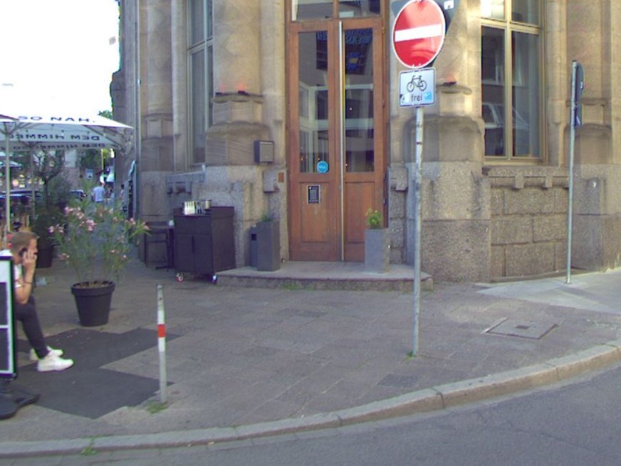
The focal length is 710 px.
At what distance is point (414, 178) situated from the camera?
10.5 meters

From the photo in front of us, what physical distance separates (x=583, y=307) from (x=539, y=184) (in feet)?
11.4

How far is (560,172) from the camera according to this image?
11744mm

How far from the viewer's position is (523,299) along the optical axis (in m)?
8.97

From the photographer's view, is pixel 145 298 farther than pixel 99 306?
Yes

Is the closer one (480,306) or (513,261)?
(480,306)

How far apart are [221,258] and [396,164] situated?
3.02 m

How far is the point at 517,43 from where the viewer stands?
13092 millimetres

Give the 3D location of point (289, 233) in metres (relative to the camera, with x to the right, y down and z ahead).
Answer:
(-0.34, 0.00, 11.49)

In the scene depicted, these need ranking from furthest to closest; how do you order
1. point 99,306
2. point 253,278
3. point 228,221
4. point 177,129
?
point 177,129 > point 228,221 > point 253,278 > point 99,306

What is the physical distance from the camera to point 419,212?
33.9ft

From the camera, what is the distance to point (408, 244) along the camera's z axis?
10921 mm

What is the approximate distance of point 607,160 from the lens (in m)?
12.0

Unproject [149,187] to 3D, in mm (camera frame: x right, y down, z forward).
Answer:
(-3170, -871, 13850)

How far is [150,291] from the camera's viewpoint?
32.4 ft

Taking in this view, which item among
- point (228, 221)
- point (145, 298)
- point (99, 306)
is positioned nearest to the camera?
point (99, 306)

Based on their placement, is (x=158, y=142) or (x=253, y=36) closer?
(x=253, y=36)

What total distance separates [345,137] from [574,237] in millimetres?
3760

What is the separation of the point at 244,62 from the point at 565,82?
18.1 feet

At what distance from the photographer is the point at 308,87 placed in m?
13.2

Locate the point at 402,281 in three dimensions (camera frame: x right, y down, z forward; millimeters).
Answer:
(1244, 636, 9691)

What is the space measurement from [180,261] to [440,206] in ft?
13.2

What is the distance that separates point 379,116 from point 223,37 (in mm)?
2787
